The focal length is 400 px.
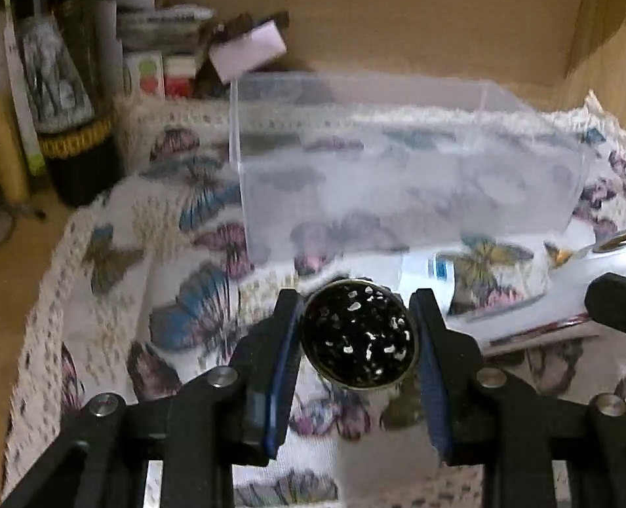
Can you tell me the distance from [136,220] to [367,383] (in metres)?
0.23

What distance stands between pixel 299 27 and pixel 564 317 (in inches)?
16.22

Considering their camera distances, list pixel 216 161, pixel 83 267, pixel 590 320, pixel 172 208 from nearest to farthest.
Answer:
pixel 590 320, pixel 83 267, pixel 172 208, pixel 216 161

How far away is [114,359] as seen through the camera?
18.6 cm

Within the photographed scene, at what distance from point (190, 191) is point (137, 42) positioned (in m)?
0.14

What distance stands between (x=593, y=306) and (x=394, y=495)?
0.362ft

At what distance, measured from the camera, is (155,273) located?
238mm

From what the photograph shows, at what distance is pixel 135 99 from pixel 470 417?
1.146 ft

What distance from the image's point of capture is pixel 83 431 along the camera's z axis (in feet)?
0.22

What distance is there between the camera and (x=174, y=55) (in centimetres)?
31.0

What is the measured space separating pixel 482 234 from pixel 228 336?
0.19 m

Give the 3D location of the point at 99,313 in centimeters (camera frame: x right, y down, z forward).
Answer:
(-12.3, 3.8, 20.7)

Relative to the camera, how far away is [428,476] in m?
0.15

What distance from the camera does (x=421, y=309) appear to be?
0.355 feet

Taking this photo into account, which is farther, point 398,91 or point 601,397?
point 398,91

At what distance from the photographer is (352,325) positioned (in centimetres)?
11.0

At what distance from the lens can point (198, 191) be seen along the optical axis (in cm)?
30.0

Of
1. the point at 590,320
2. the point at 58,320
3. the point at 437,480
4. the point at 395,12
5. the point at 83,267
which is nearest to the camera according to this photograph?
the point at 590,320

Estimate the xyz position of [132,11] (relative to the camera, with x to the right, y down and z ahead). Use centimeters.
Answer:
(-17.2, -21.0, 28.9)

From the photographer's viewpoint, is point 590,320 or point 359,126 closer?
point 590,320

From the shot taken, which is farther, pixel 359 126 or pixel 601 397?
pixel 359 126

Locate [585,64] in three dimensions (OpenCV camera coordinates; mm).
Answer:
(388, -263, 431)

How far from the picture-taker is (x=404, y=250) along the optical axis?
10.55 inches
